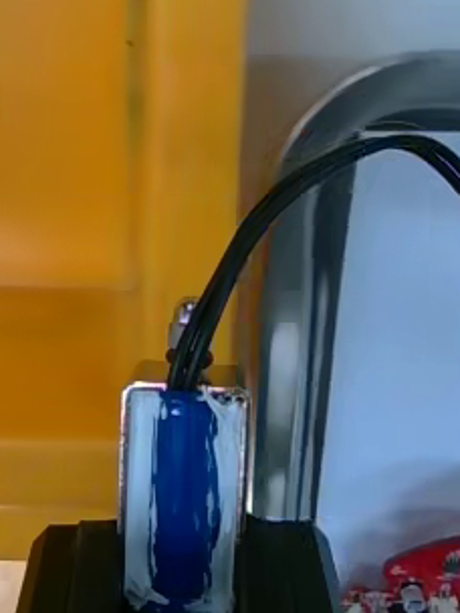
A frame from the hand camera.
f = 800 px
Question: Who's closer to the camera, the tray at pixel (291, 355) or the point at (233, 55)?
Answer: the point at (233, 55)

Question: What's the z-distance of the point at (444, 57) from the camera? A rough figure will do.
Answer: 17 centimetres

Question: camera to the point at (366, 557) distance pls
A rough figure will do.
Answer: 26 centimetres

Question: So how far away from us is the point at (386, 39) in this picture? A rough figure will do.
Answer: 20 centimetres

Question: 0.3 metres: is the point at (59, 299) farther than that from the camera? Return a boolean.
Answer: false

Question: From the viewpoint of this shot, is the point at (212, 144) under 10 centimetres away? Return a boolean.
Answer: false

